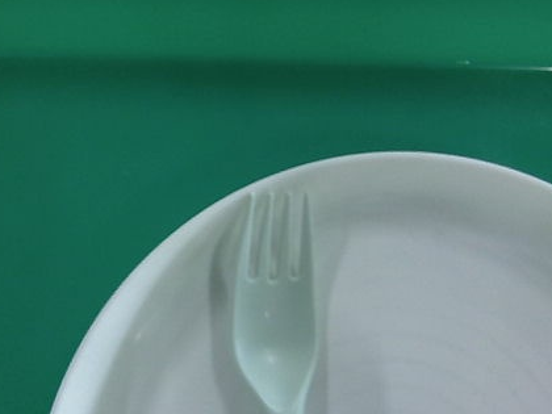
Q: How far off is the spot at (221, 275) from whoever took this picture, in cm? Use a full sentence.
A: The spot at (221, 275) lies at roughly 17.0 centimetres from the camera.
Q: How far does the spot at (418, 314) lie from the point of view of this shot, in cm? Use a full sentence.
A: The spot at (418, 314) is at a depth of 17.7 centimetres.
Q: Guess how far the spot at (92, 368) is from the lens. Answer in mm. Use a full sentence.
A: The estimated depth of the spot at (92, 368) from the camera is 157 millimetres.
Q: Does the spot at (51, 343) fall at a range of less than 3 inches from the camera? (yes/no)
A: No
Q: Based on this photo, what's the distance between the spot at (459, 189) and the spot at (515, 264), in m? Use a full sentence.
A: The spot at (459, 189) and the spot at (515, 264) are 0.028 metres apart.
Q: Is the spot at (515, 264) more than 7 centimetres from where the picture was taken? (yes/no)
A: Yes
